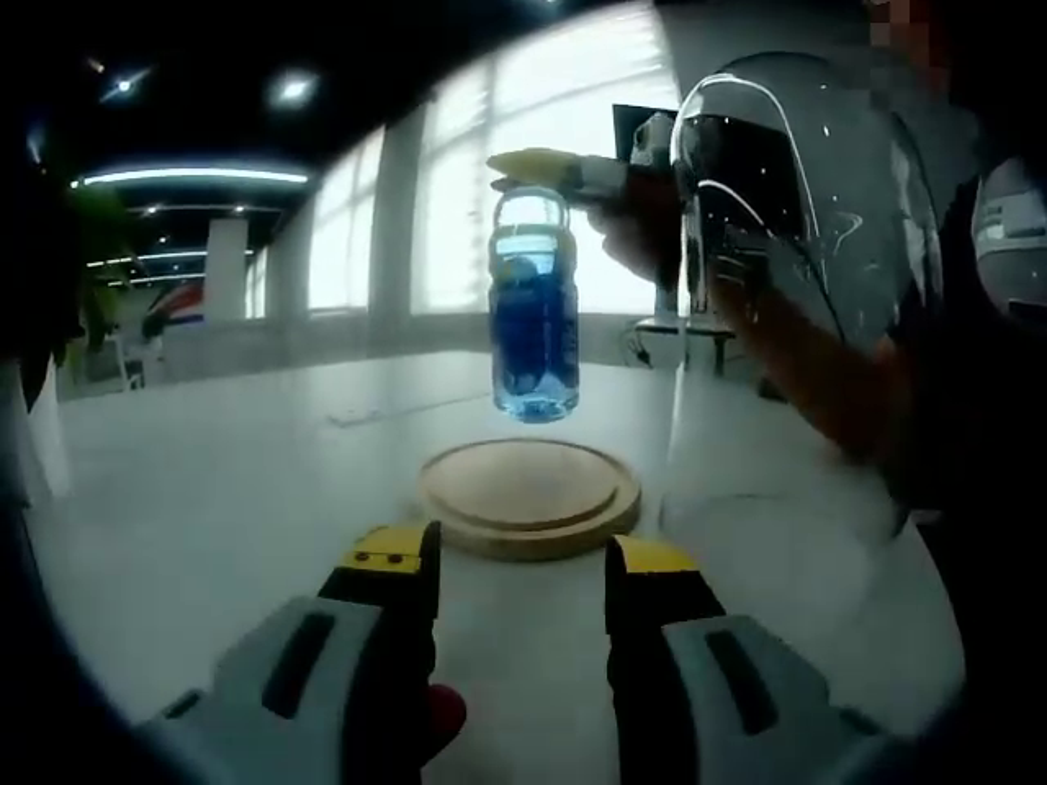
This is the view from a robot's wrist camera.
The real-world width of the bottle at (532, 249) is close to 6.2 cm.
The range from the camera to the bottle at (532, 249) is 22.7 cm.
